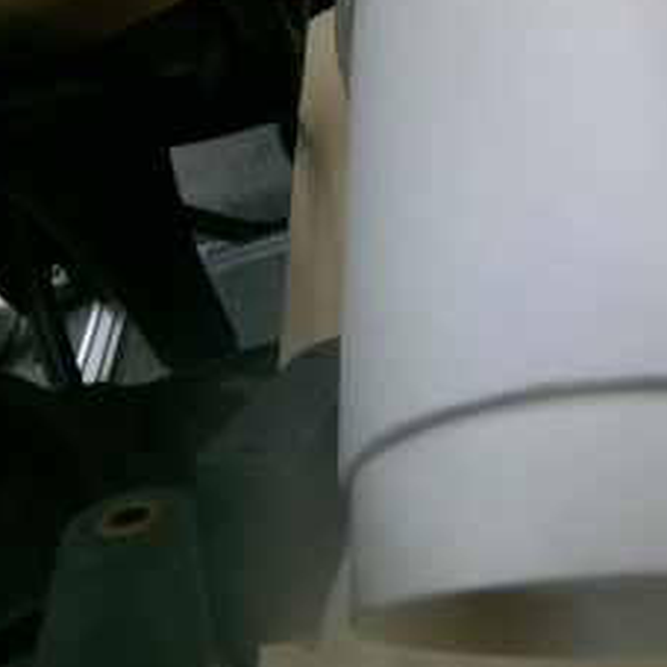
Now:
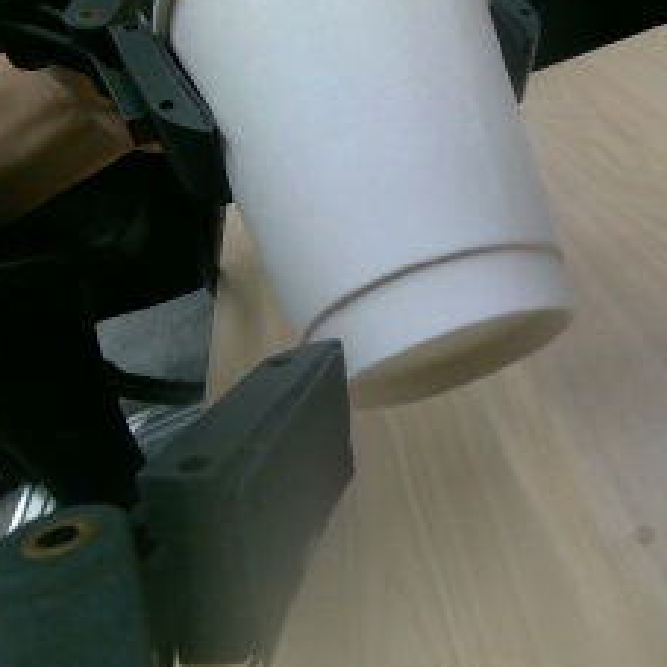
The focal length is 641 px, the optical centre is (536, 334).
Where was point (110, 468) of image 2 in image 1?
[181, 300]
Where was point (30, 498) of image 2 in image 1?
[101, 314]
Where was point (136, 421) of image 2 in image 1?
[196, 253]
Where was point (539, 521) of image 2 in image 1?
hidden
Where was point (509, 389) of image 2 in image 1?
hidden
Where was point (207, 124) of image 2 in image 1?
moved
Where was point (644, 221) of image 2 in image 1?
out of view
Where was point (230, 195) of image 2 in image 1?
moved
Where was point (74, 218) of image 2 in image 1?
[150, 38]
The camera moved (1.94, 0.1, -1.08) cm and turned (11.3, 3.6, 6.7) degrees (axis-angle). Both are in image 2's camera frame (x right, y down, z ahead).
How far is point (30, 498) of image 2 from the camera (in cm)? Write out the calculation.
Same point in image 1: (101, 314)
Lens distortion: small
Without the rotation = (101, 314) rotated by (-11.3, -3.6, -6.7) degrees = (37, 501)
Shift in x = 37 - 30 = 7 px, too small to triangulate
Depth by eye ≈ 116.7 cm
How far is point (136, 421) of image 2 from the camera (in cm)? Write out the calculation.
Same point in image 1: (196, 253)
Lens distortion: small
Without the rotation = (196, 253) rotated by (-11.3, -3.6, -6.7) degrees = (142, 423)
Shift in x = 142 - 136 = 6 px, too small to triangulate
Depth by eye ≈ 124.4 cm
